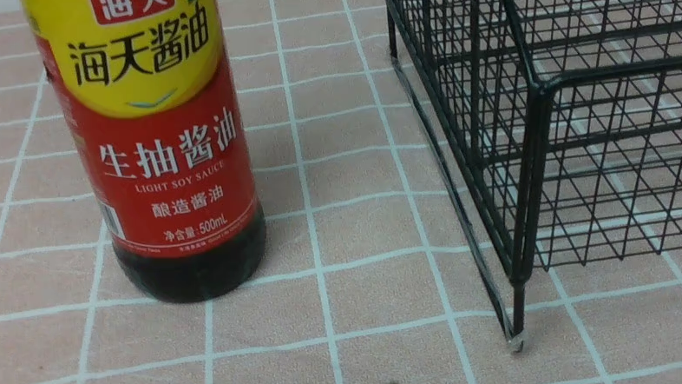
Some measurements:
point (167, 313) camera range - 36.6 cm
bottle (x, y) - (156, 144)
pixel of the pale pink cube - Not in frame
